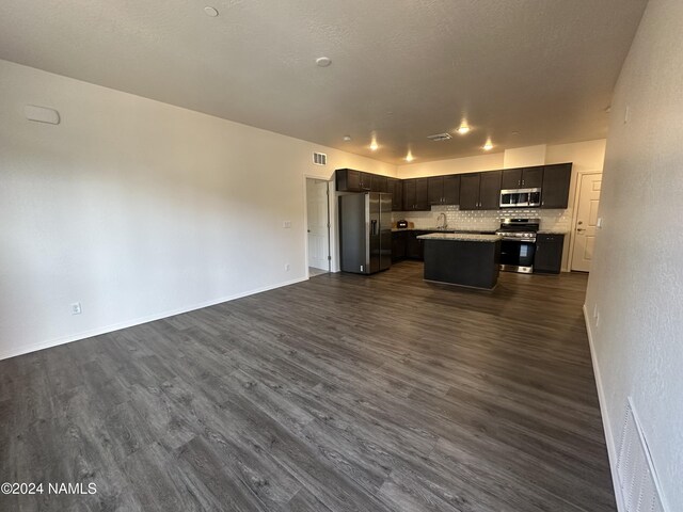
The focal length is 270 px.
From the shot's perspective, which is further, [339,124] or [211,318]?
[339,124]

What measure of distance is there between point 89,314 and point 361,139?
16.5 feet

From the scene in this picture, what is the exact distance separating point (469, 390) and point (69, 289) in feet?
14.0

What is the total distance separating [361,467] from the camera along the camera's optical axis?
1515 mm

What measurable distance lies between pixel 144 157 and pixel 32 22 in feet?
4.89

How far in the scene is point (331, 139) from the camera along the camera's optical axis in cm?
538

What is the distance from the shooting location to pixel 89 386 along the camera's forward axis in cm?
226

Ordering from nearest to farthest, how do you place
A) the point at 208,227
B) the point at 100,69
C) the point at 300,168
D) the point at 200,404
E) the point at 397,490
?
the point at 397,490 → the point at 200,404 → the point at 100,69 → the point at 208,227 → the point at 300,168

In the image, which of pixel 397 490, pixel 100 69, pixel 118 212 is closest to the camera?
pixel 397 490

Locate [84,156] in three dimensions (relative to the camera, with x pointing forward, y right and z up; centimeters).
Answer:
(305, -292, 114)

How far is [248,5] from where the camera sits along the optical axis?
193 centimetres

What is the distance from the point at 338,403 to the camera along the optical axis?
6.66 ft

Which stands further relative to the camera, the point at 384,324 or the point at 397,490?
the point at 384,324

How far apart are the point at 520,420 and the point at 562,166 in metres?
6.13

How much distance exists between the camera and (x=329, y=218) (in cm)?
648

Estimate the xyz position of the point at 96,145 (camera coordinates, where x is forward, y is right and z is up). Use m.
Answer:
(3.12, -2.85, 1.29)

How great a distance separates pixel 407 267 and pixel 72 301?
20.6ft

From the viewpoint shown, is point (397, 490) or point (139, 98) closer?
point (397, 490)

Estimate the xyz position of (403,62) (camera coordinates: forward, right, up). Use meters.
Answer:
(2.64, 0.61, 1.90)

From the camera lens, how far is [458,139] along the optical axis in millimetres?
5410

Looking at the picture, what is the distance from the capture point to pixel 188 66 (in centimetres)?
271

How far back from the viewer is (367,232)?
20.0 ft

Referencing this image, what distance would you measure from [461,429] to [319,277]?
180 inches
